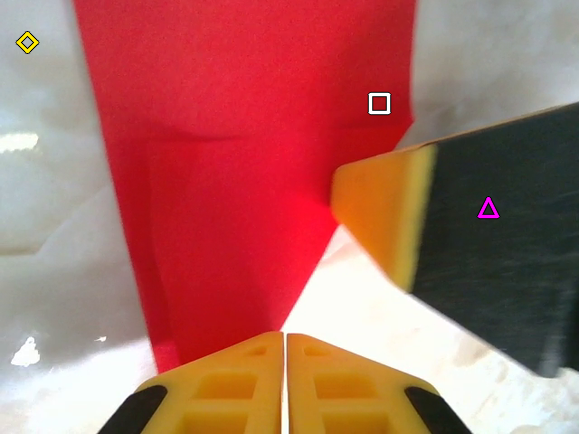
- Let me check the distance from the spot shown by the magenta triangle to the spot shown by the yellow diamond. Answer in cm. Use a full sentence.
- The distance of the spot shown by the magenta triangle from the spot shown by the yellow diamond is about 9.8 centimeters.
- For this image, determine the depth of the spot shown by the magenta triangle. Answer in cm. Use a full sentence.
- The camera sees the spot shown by the magenta triangle at a depth of 6.6 centimeters.
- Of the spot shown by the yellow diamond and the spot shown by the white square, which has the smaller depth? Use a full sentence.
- Between the spot shown by the white square and the spot shown by the yellow diamond, the nearer to the camera turns out to be the spot shown by the yellow diamond.
